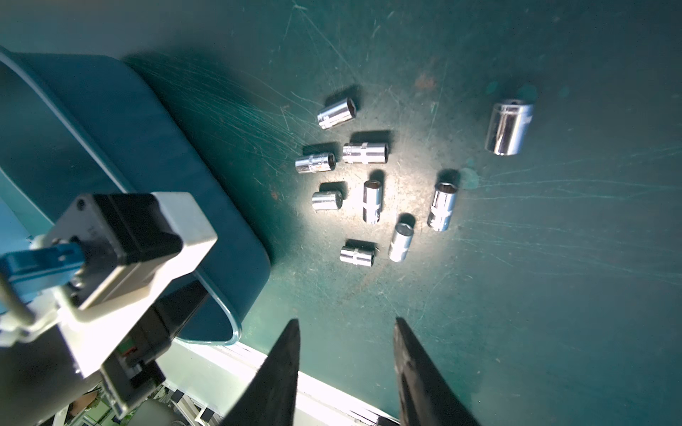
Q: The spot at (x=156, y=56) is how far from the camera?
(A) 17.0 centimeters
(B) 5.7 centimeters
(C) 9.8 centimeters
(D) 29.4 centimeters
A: A
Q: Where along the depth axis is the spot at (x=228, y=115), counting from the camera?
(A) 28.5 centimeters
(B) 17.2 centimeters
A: B
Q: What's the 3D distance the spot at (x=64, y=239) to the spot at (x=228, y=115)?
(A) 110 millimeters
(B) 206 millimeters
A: A
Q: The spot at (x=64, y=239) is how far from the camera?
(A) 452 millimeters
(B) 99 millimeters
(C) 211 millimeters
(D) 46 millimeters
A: B
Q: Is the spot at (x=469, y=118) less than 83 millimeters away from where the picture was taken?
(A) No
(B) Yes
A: A
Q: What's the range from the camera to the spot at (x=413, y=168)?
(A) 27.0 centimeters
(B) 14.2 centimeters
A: B
